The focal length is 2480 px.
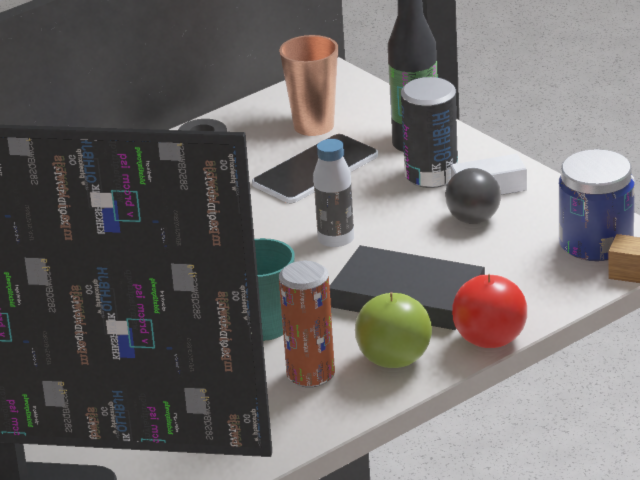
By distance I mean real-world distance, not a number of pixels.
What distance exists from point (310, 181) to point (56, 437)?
0.697 meters

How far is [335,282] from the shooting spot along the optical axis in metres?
2.811

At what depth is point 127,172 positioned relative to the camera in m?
2.267

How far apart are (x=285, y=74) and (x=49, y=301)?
835mm

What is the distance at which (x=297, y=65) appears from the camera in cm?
309.3

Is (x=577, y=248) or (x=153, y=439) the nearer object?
(x=153, y=439)

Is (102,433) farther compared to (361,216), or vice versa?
(361,216)

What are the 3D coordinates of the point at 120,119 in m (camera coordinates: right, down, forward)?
(-0.252, -0.152, 3.134)

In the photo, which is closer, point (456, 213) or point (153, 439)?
point (153, 439)

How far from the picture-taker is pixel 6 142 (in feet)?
7.454

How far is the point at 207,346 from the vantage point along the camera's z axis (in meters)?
2.357

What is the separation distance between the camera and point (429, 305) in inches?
108.65

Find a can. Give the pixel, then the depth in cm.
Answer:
(429,131), 298.1 cm

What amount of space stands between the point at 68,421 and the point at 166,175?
0.311 meters

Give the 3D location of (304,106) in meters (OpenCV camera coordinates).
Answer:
(-0.020, -0.168, 3.129)

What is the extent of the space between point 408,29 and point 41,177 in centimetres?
84.6

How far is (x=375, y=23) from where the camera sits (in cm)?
501.8

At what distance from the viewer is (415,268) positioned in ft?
9.273

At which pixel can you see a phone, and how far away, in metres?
(300, 168), 3.070 metres
